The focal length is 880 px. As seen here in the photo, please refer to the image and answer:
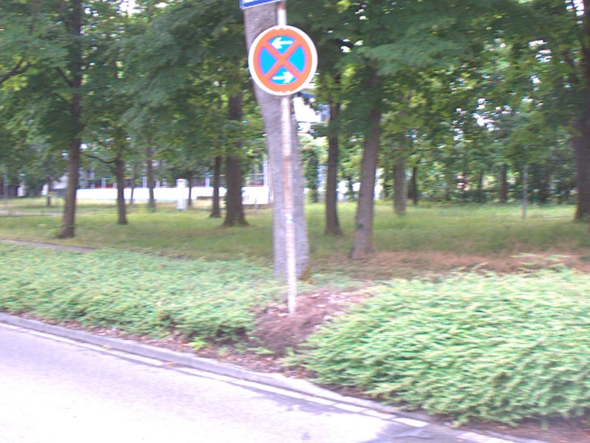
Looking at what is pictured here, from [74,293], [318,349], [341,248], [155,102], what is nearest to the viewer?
[318,349]

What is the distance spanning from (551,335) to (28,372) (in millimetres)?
4844

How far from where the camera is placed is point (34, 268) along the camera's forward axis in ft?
39.6

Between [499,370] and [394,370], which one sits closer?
[499,370]

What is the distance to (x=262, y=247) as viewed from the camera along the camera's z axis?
19931 millimetres

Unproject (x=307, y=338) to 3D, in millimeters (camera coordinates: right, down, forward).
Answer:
(108, 964, 7627)

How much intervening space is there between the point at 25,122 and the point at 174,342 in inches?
713

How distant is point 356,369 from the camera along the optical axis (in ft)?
22.7

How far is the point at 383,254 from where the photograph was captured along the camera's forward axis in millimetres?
16367

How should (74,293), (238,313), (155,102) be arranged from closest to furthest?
(238,313) < (74,293) < (155,102)

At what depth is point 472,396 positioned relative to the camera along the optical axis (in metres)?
6.00

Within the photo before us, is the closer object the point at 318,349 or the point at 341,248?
the point at 318,349

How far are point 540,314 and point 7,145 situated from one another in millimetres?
24698

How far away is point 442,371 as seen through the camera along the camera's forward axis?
6205 millimetres

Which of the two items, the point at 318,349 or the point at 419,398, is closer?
the point at 419,398

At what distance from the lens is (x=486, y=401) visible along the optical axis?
19.4 feet

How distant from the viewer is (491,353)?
616 centimetres

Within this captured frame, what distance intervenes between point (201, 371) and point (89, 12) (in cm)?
2307

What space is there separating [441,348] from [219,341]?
9.11 ft

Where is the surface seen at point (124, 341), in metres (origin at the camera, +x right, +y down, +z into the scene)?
(-1.79, 1.20, 9.44)

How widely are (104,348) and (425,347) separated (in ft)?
14.2

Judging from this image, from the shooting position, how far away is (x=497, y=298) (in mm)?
6546

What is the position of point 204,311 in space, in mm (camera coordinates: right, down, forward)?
(-880, 838, 8722)
